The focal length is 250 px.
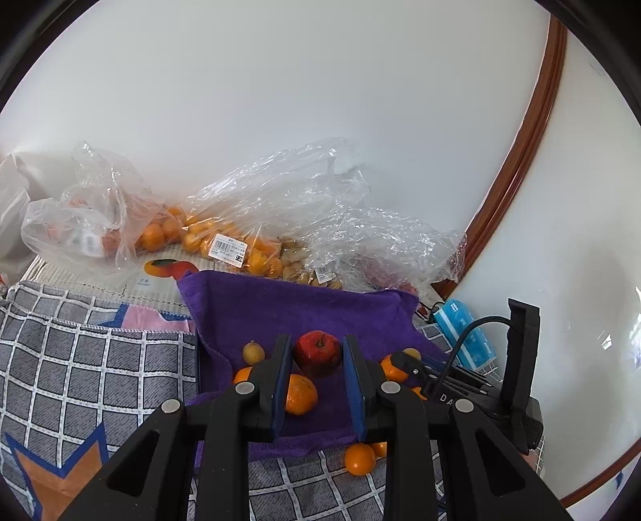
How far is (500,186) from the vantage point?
0.527 metres

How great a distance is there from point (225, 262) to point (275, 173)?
5.89 inches

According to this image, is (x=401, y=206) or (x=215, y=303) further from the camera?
(x=401, y=206)

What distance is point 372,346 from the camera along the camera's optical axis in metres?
0.350

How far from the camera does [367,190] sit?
431 millimetres

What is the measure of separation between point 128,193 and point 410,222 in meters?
0.368

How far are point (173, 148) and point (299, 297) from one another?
0.321 meters

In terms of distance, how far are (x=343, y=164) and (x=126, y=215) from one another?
371 mm

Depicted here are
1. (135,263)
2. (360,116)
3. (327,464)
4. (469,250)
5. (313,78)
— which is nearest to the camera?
(327,464)

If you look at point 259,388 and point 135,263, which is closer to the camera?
point 259,388

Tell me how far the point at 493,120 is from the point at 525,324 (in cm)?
62.1

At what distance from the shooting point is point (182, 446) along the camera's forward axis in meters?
0.054

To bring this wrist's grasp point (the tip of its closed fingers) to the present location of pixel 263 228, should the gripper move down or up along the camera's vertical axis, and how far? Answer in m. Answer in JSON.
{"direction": "up", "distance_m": 0.111}

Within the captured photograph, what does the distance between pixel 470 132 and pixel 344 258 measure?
467mm

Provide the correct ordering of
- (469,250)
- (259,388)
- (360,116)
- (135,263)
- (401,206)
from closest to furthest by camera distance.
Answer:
(259,388) < (135,263) < (360,116) < (401,206) < (469,250)

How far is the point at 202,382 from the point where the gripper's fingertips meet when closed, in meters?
0.133

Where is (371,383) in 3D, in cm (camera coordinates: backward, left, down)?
(-8.1, -2.0, 3.7)

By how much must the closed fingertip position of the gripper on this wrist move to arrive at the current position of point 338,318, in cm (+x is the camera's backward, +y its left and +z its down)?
(-23.7, -3.4, 2.6)

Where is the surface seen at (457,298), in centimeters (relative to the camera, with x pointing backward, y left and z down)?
(-68.5, -44.7, 6.3)

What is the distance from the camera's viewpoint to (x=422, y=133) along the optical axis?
1.368 ft

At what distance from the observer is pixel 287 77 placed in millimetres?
297

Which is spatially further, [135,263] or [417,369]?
[135,263]

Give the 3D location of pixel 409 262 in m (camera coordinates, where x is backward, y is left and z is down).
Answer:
(-0.401, -0.160, -0.028)

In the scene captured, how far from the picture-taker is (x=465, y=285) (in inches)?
26.17

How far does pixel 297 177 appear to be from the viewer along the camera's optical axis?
350 mm

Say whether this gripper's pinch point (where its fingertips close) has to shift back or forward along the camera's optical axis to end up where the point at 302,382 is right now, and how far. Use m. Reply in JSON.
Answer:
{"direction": "forward", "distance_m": 0.087}

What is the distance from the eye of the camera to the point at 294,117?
0.346 meters
